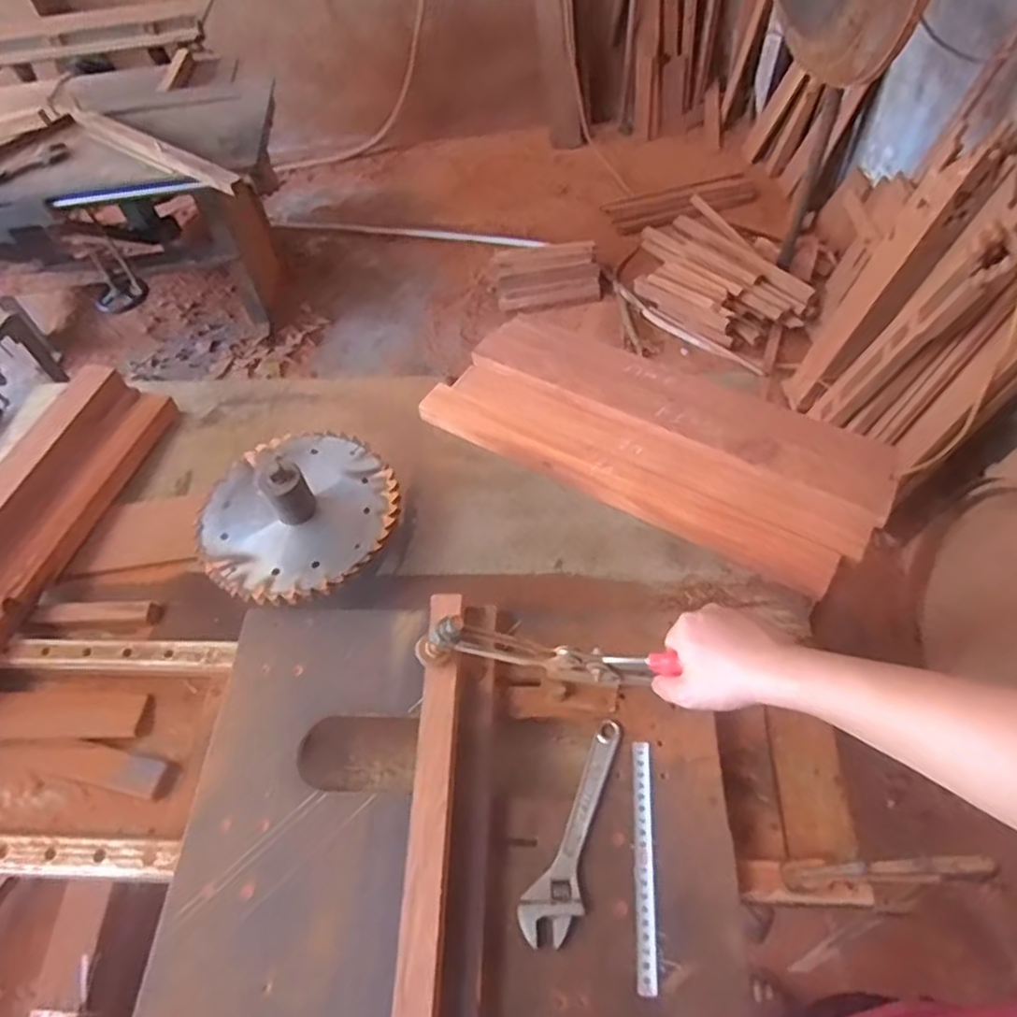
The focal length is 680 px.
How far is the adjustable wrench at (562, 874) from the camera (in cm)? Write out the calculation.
Opposite edges: (621, 727), (524, 940)
Physical size parallel to the image plane ≈ 21.0 cm
Apparent size = √((621 - 524)² + (940 - 727)²) = 234 px
Depth = focal length × physical size / apparent size = 680 × 21.0 / 234 = 61.0 cm
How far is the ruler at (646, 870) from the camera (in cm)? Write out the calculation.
Opposite edges: (641, 741), (647, 998)
Physical size parallel to the image plane ≈ 22.8 cm
Apparent size = √((647 - 641)² + (998 - 741)²) = 257 px
Depth = focal length × physical size / apparent size = 680 × 22.8 / 257 = 60.3 cm
